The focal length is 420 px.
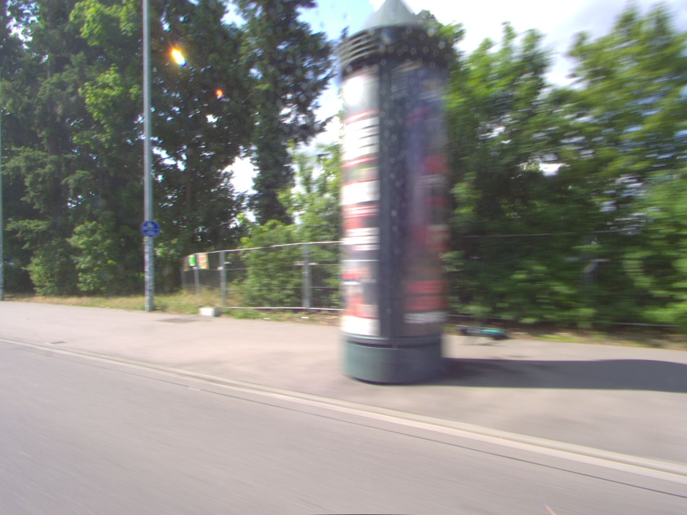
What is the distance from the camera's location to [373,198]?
5.49m

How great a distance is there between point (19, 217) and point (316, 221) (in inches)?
909

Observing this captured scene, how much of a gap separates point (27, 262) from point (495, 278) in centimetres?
2832

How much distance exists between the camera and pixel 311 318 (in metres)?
11.6

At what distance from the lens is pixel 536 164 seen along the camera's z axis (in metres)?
9.99

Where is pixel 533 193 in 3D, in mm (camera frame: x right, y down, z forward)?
(3989, -1295, 8716)

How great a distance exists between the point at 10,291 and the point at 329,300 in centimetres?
2574

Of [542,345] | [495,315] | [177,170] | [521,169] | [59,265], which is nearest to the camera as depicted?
[542,345]

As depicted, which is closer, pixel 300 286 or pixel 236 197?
pixel 300 286

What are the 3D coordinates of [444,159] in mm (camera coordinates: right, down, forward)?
(1389, -1282, 5740)

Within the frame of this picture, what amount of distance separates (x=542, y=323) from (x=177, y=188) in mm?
18896

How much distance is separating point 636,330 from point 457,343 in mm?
3475

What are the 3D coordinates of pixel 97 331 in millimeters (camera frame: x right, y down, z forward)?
(-6164, 1791, 10804)

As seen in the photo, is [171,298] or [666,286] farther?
[171,298]

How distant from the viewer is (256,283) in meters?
13.6

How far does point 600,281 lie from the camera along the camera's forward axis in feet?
31.6

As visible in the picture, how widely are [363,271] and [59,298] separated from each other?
20540 millimetres

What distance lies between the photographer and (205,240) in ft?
72.4

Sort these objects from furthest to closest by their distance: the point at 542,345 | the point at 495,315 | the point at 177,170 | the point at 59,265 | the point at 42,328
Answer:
the point at 59,265
the point at 177,170
the point at 42,328
the point at 495,315
the point at 542,345

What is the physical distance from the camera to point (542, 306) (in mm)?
8976

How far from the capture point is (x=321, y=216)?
13.0 m

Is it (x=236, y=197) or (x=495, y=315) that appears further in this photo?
(x=236, y=197)

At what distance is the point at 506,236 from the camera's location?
912cm
